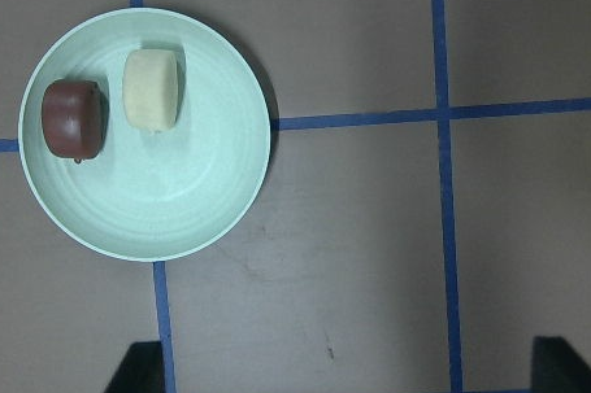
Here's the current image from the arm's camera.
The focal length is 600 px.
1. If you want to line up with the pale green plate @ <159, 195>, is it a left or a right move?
Left.
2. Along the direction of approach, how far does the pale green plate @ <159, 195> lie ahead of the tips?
33.8 centimetres.
